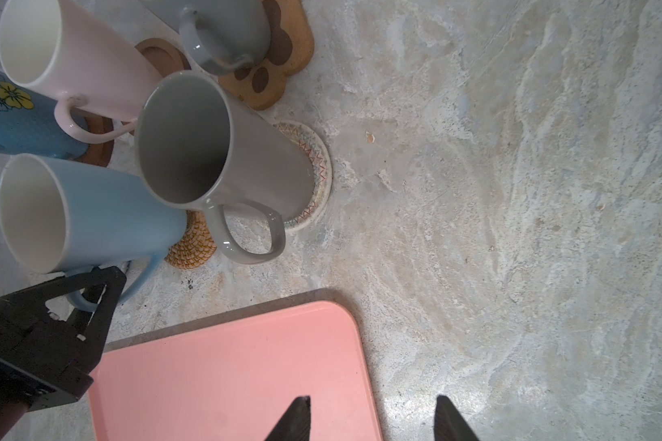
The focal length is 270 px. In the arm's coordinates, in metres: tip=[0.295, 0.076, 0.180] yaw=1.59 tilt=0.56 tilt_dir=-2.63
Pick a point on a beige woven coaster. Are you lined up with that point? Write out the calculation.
Beige woven coaster: at (317, 172)
Spot straight below the gripper: (414, 318)
Gap right in the picture ≈ -0.093 m
Gap up in the picture ≈ 0.135 m
Picture right, in the arm's axes = (cos(yaw), sin(yaw)) = (cos(1.59), sin(1.59)) = (-0.019, 1.000)
Picture up, in the arm's axes = (-sin(yaw), cos(yaw)) = (-1.000, -0.019)
Move = gap right × picture right + gap up × picture up = -0.093 × (-0.019, 1.000) + 0.135 × (-1.000, -0.019) = (-0.133, -0.096) m
New position = tip + move = (0.295, 0.076) + (-0.133, -0.096) = (0.162, -0.020) m
Length of the move = √((-0.133)² + (-0.096)²) = 0.164 m
Lined up (within 0.02 m)? 0.164 ≥ 0.02, so no
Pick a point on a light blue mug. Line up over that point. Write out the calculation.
Light blue mug: at (108, 214)
Spot straight below the gripper: (414, 318)
Gap right in the picture ≈ -0.230 m
Gap up in the picture ≈ 0.087 m
Picture right, in the arm's axes = (cos(yaw), sin(yaw)) = (cos(1.59), sin(1.59)) = (-0.019, 1.000)
Picture up, in the arm's axes = (-sin(yaw), cos(yaw)) = (-1.000, -0.019)
Move = gap right × picture right + gap up × picture up = -0.230 × (-0.019, 1.000) + 0.087 × (-1.000, -0.019) = (-0.083, -0.232) m
New position = tip + move = (0.295, 0.076) + (-0.083, -0.232) = (0.212, -0.156) m
Length of the move = √((-0.083)² + (-0.232)²) = 0.246 m
Lined up before moving (within 0.02 m)? 0.246 ≥ 0.02, so no
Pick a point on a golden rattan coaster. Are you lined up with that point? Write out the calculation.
Golden rattan coaster: at (192, 248)
Spot straight below the gripper: (414, 318)
Gap right in the picture ≈ -0.255 m
Gap up in the picture ≈ 0.068 m
Picture right, in the arm's axes = (cos(yaw), sin(yaw)) = (cos(1.59), sin(1.59)) = (-0.019, 1.000)
Picture up, in the arm's axes = (-sin(yaw), cos(yaw)) = (-1.000, -0.019)
Move = gap right × picture right + gap up × picture up = -0.255 × (-0.019, 1.000) + 0.068 × (-1.000, -0.019) = (-0.063, -0.256) m
New position = tip + move = (0.295, 0.076) + (-0.063, -0.256) = (0.232, -0.180) m
Length of the move = √((-0.063)² + (-0.256)²) = 0.264 m
Lined up (within 0.02 m)? 0.264 ≥ 0.02, so no
